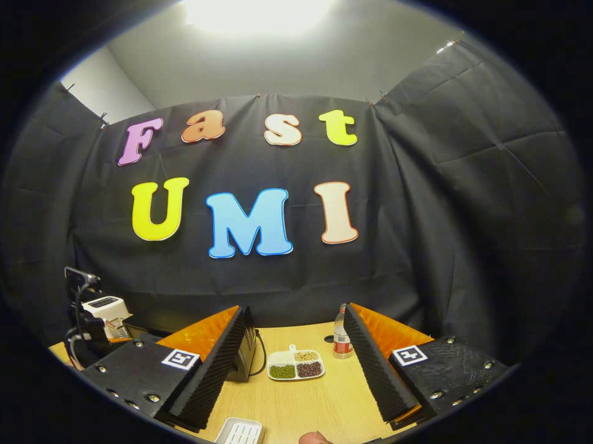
<question>Range to point (162,185) in millimeters? A rough figure will do. Don't use digits.</question>
<answer>seven hundred ninety millimetres</answer>
<question>What's the camera's distance to point (326,327) in millimeters? A rough figure will do. Don't use digits.</question>
<answer>six hundred ninety-three millimetres</answer>
<question>Give me the direct distance from point (316,275) to point (281,139). (in millimeters) A rough figure will do. Don't use digits.</question>
<answer>seven hundred seventy-seven millimetres</answer>
<question>What's the depth to point (354,216) in millimeters? A rough figure will do. Don't use digits.</question>
<answer>nine hundred twenty-four millimetres</answer>
